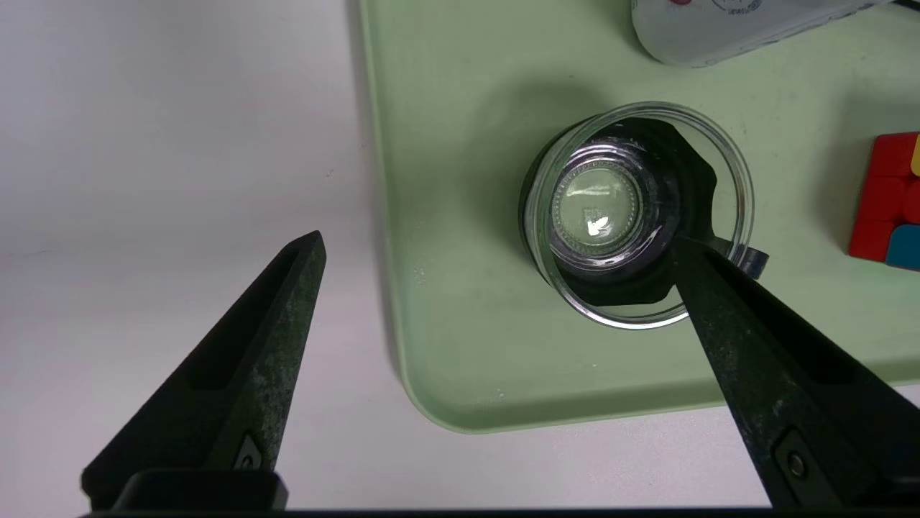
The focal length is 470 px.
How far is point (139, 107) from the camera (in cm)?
18.3
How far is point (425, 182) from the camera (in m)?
0.20
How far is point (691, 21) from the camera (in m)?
0.15
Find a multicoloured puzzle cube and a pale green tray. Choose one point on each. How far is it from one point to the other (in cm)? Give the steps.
Multicoloured puzzle cube: pixel (886, 231), depth ~ 19.6 cm
Pale green tray: pixel (497, 69), depth ~ 18.8 cm
Difference in the image plane ~ 17.9 cm
Depth difference = 19.6 - 18.8 = 0.8 cm
Distance = sqrt(difference in the image plane**2 + depth difference**2) = sqrt(17.9**2 + 0.8**2) = 17.9 cm
